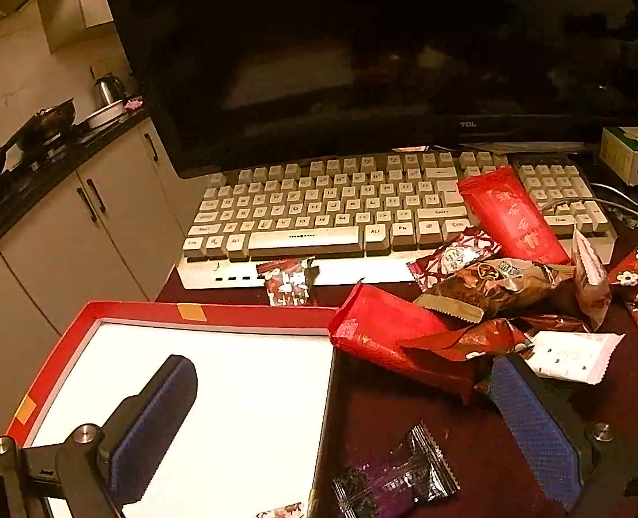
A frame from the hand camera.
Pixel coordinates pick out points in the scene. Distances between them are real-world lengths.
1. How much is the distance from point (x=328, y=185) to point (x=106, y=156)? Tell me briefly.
About 104.5 cm apart.
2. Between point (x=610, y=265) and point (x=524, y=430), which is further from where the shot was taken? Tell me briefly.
That's point (x=610, y=265).
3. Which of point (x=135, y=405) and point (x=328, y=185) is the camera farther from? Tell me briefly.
The farther one is point (x=328, y=185).
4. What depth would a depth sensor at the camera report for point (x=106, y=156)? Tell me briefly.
The camera is 103.3 cm from point (x=106, y=156).
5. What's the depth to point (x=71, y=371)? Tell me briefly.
It's 26.2 cm away.
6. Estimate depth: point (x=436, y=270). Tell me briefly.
About 27.1 cm from the camera.
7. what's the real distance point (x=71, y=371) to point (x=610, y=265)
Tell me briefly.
About 50.7 cm, straight-line.
